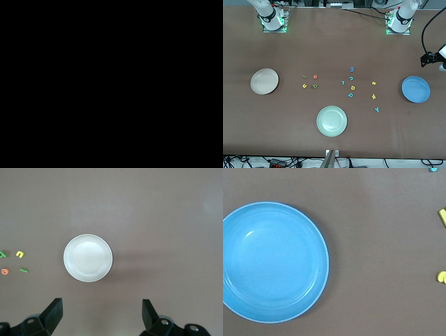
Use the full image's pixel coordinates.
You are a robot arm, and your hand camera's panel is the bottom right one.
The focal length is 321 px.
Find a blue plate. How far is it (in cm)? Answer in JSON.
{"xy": [268, 262], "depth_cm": 53.3}
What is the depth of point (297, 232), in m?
0.53
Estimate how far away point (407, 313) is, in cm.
54.3
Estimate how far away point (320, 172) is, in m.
0.52
